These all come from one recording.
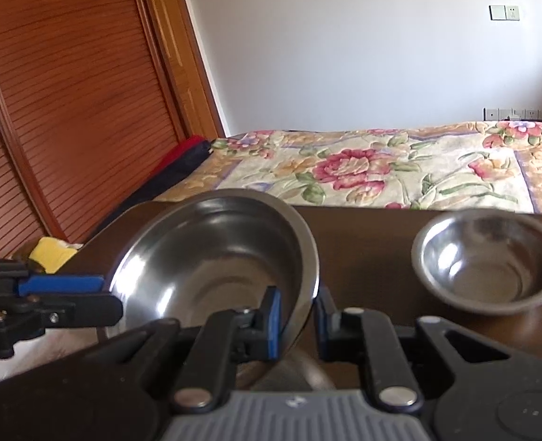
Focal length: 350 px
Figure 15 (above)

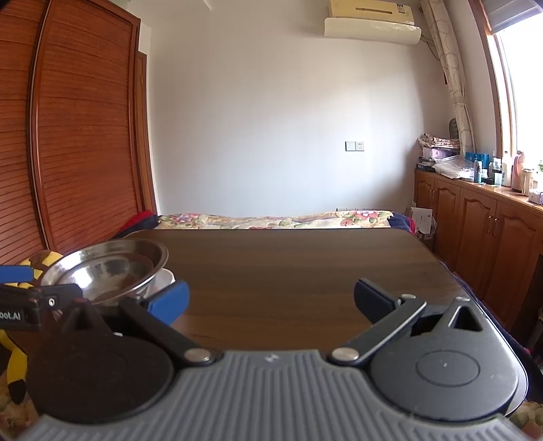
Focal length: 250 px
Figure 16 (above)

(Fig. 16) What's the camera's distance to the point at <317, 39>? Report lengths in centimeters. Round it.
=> 179 centimeters
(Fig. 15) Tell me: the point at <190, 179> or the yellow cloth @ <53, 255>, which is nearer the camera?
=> The yellow cloth @ <53, 255>
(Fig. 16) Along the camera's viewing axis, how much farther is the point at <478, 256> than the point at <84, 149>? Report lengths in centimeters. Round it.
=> 23 centimeters
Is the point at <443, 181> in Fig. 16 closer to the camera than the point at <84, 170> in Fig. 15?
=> No
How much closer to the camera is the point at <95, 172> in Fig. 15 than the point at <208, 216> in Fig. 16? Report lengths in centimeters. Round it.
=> 53 centimeters
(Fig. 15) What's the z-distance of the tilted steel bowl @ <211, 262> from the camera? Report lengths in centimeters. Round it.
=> 20 centimeters
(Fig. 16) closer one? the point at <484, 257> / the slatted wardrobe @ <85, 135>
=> The slatted wardrobe @ <85, 135>
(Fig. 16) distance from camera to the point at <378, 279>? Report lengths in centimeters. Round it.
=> 33 centimeters
